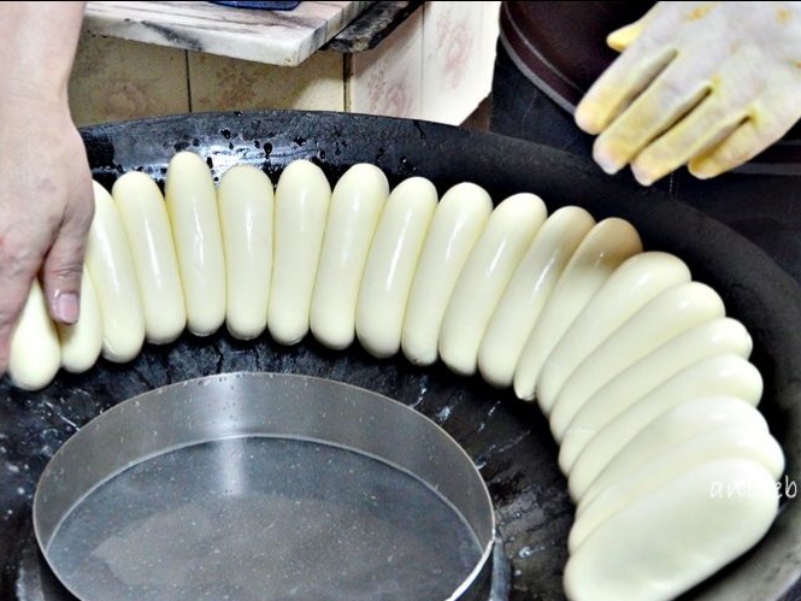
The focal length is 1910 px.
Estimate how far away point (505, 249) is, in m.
1.218
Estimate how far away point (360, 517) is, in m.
1.171
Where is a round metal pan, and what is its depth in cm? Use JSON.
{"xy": [260, 558], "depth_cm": 113.6}
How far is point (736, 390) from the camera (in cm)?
108.1
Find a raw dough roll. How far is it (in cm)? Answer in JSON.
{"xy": [671, 540], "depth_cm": 99.3}
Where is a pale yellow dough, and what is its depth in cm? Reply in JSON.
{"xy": [196, 242], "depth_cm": 125.1}
